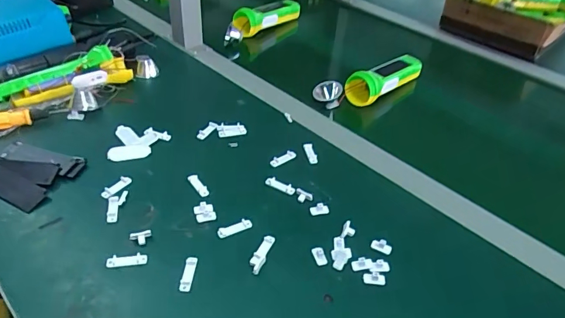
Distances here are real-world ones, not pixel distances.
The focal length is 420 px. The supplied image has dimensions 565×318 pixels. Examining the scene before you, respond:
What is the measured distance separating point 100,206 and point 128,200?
0.030m

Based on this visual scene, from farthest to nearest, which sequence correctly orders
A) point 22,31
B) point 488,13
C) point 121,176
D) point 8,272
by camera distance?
point 488,13
point 22,31
point 121,176
point 8,272

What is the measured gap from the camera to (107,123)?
59.0 centimetres

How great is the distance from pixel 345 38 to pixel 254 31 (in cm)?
41.1

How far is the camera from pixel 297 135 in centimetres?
59.0

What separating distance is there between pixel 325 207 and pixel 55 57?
0.476 meters

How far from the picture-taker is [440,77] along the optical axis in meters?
1.075

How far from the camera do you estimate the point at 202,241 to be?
0.440 metres

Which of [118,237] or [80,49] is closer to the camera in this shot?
[118,237]

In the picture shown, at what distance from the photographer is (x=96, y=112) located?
1.981 ft

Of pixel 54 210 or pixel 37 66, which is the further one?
pixel 37 66

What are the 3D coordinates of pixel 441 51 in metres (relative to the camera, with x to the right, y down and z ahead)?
(0.384, -0.259, 1.020)

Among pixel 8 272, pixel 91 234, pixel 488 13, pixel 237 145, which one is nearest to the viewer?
pixel 8 272

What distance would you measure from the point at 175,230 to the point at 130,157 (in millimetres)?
145

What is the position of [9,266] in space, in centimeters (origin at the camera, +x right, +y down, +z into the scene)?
(-26.3, 10.3, 40.5)

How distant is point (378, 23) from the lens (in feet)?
3.576

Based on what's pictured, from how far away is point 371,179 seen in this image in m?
0.530

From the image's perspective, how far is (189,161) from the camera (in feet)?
1.782

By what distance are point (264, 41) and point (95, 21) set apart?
1.139 feet

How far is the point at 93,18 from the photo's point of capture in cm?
86.4

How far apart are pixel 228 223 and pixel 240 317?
101 millimetres

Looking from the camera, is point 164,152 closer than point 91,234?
No

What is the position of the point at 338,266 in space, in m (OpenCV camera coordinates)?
(0.057, 0.108, 0.425)
